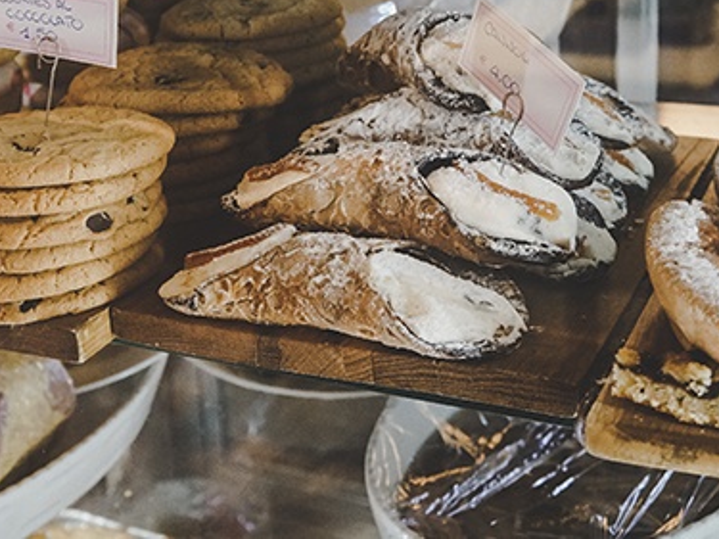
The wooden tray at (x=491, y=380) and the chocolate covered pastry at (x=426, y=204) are 95 millimetres apart.
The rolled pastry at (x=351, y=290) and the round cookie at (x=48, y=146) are 160 millimetres apart.
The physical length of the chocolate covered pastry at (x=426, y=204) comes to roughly 163 millimetres.
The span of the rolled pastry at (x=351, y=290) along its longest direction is 150 millimetres.
